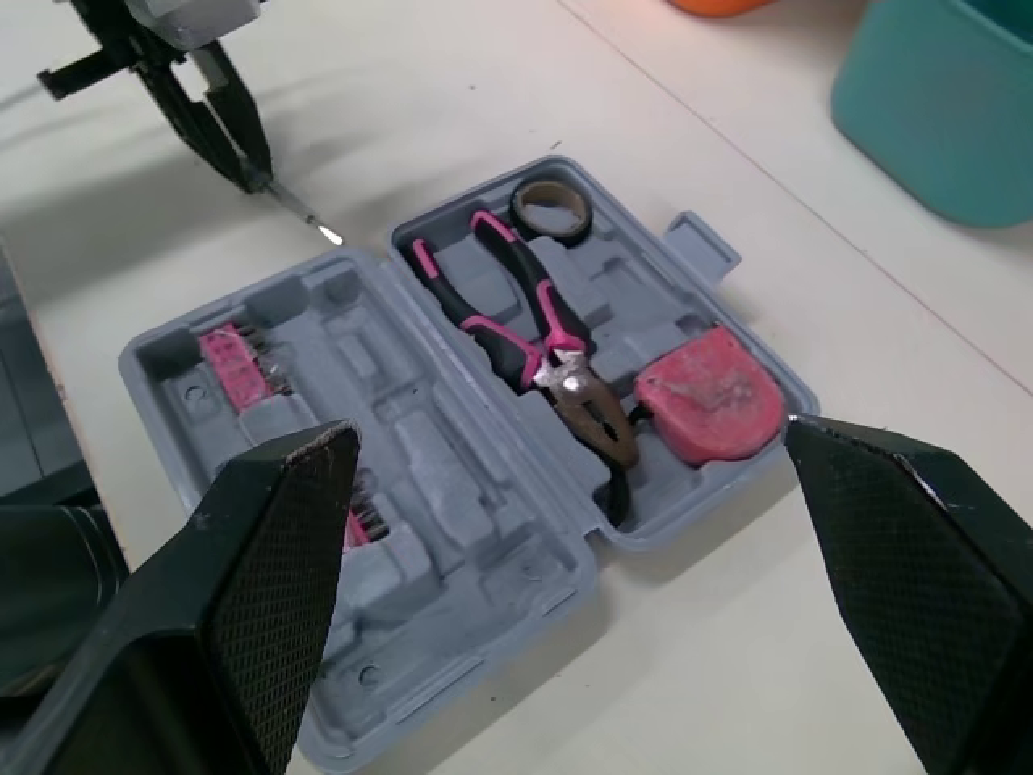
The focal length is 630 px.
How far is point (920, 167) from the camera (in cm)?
34.9
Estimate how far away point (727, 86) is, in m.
0.429
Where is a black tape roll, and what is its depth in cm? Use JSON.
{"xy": [539, 202], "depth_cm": 34.7}
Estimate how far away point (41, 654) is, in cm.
37.1
